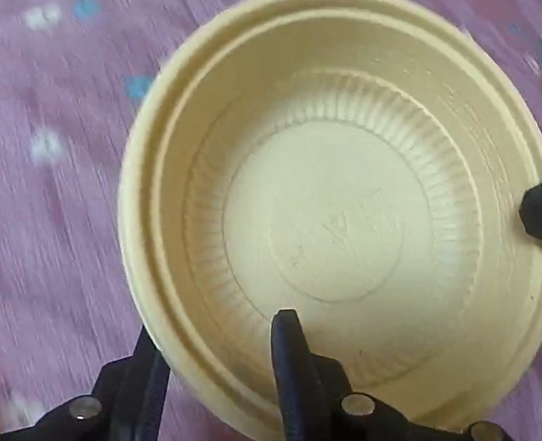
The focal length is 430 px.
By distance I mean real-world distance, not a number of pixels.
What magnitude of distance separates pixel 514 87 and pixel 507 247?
0.058 meters

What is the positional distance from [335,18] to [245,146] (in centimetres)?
5.5

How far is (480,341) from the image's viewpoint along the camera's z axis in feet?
0.439

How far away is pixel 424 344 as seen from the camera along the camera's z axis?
14.2 centimetres

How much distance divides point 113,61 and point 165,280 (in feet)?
0.649

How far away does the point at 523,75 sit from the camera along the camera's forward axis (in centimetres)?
32.4

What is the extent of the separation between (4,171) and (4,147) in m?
0.017

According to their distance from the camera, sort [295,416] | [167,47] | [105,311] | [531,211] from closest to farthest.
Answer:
[295,416], [531,211], [105,311], [167,47]

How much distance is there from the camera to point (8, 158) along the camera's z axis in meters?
0.207

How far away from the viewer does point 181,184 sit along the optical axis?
12.8 cm

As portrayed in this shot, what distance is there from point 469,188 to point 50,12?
0.295 meters

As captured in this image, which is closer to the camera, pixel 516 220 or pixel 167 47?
pixel 516 220

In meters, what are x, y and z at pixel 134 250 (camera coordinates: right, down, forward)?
(-0.034, 0.008, 0.104)

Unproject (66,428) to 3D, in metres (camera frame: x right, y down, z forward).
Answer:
(-0.037, 0.039, 0.066)

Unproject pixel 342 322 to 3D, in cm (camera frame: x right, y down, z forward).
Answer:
(2.5, 3.5, 14.3)

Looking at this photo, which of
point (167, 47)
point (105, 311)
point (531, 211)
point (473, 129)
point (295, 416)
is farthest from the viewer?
point (167, 47)

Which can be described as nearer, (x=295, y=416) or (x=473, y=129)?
(x=295, y=416)

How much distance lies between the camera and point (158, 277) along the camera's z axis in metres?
0.108

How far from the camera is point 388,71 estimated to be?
149mm

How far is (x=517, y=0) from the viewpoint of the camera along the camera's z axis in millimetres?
398

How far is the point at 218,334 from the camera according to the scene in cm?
12.3

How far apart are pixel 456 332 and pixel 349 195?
0.063 m

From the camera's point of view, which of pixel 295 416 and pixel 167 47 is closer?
pixel 295 416
